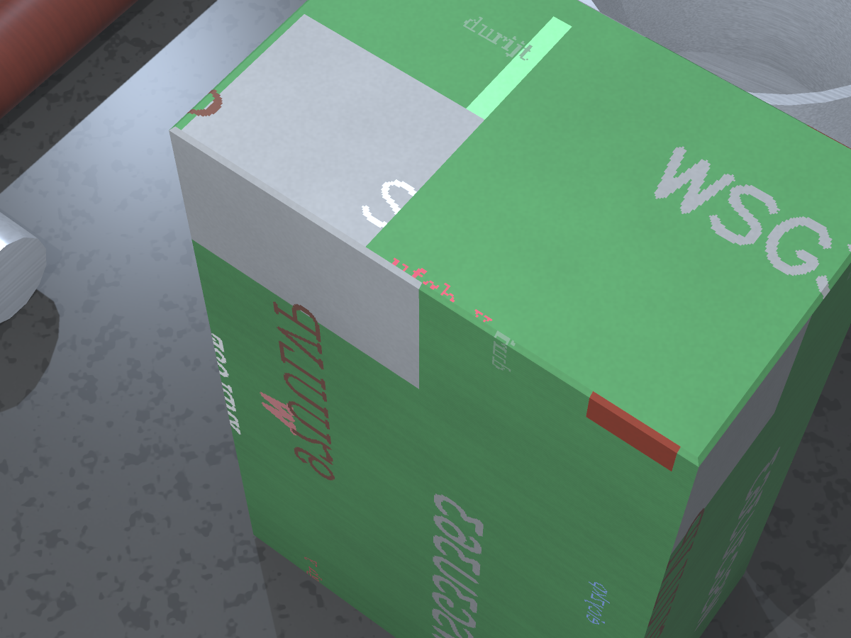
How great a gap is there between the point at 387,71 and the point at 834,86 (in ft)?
0.729

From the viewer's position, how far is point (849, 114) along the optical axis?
35.8 centimetres

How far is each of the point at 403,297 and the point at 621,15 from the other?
0.219 m

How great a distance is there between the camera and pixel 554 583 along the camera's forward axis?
0.295 m

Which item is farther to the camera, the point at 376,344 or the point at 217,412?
the point at 217,412

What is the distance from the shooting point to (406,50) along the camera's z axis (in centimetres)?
26.9

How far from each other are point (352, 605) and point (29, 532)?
81mm

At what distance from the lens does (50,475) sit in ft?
1.321

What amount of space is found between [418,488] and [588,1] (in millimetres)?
127

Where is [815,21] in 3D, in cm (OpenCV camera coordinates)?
(10.6, -8.1, 44.3)

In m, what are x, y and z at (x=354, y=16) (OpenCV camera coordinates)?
(-0.012, -0.051, 0.273)

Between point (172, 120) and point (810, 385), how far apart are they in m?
0.230

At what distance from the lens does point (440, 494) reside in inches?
11.76

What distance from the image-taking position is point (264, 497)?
367 mm

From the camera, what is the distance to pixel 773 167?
257mm

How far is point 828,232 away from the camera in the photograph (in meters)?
0.250

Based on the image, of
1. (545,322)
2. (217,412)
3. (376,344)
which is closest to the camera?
(545,322)

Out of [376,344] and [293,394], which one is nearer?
[376,344]

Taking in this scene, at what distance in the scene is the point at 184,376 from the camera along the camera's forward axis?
0.417 meters

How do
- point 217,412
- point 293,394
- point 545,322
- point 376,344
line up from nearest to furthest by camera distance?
point 545,322 → point 376,344 → point 293,394 → point 217,412

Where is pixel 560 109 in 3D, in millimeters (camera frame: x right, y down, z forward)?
(22, -34, 263)

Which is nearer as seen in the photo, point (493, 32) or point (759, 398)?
point (759, 398)

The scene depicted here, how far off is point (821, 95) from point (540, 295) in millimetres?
136
